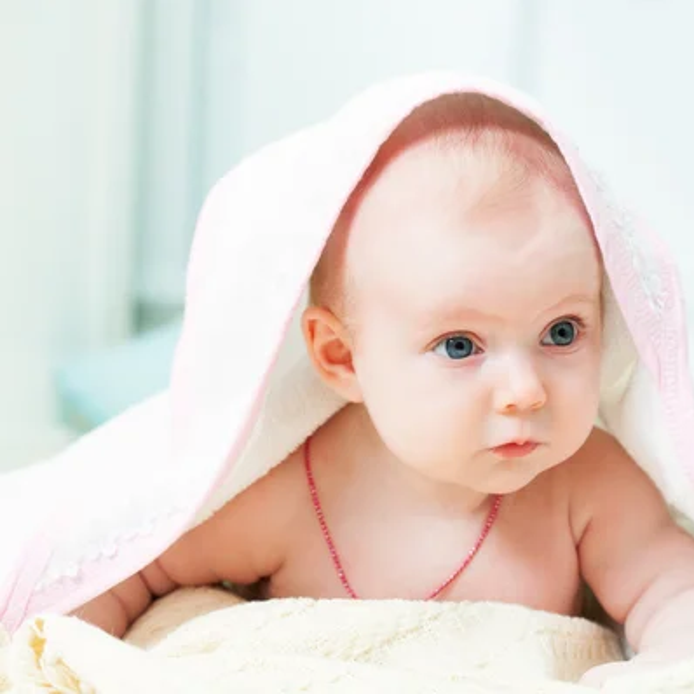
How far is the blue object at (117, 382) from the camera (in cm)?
130.2
